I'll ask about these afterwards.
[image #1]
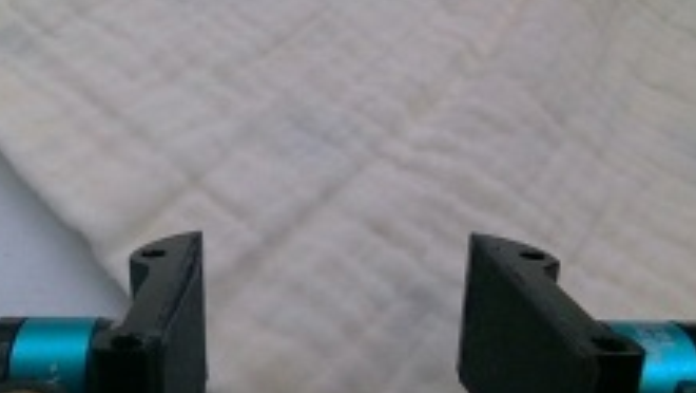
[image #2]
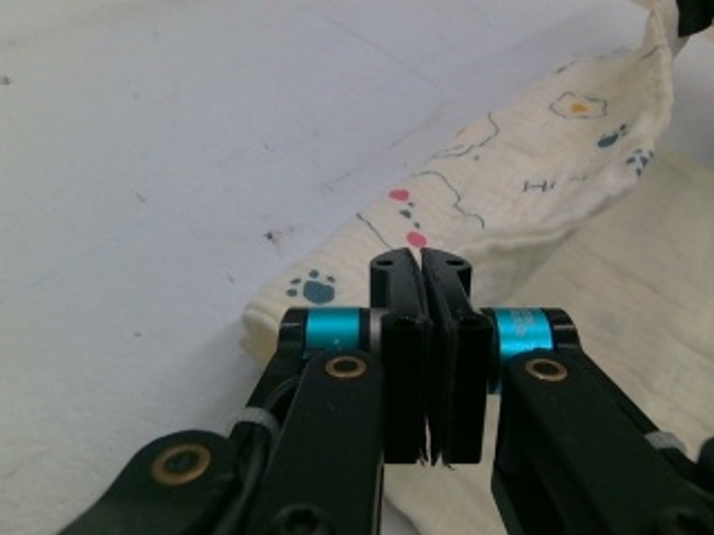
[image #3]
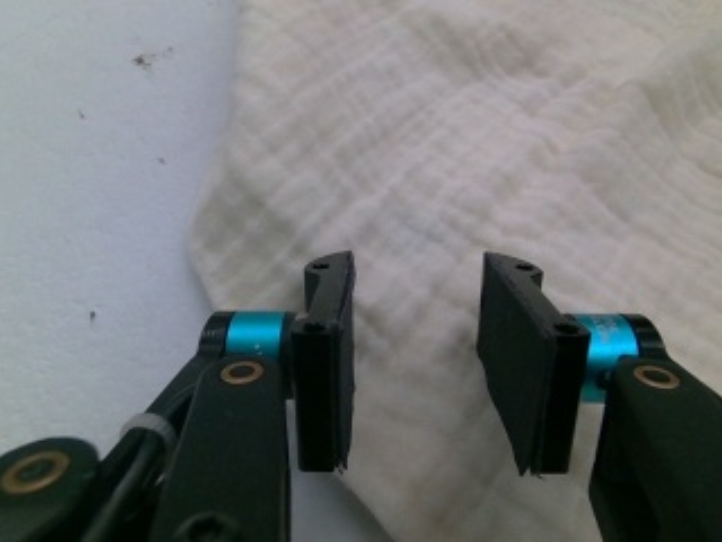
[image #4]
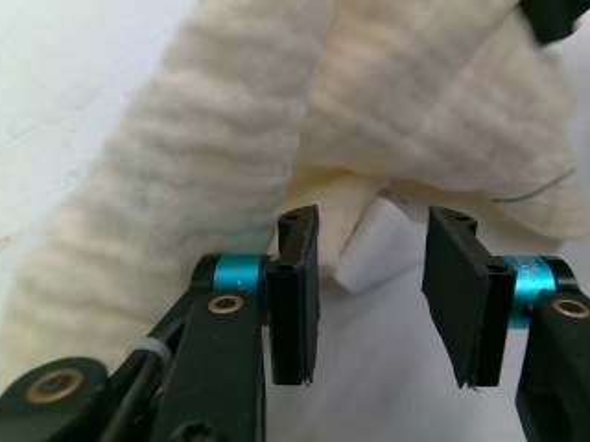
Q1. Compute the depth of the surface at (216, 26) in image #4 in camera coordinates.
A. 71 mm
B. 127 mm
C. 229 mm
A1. A

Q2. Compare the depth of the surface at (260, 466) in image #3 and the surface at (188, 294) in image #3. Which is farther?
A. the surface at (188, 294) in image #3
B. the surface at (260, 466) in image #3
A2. A

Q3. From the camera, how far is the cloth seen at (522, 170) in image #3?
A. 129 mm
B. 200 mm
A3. A

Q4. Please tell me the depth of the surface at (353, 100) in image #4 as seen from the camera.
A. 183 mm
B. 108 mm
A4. B

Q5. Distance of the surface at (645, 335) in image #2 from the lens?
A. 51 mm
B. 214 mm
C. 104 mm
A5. B

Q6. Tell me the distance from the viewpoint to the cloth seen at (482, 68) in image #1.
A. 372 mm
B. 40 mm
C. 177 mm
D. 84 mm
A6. C

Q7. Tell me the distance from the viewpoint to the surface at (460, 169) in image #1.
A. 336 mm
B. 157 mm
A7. B

